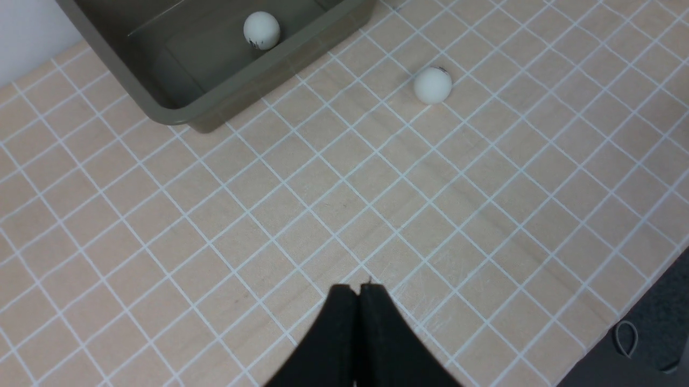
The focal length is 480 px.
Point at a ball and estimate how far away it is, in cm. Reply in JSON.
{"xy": [434, 81], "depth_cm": 50.1}
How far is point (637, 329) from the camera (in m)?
1.222
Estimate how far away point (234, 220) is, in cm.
48.7
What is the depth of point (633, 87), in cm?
54.1
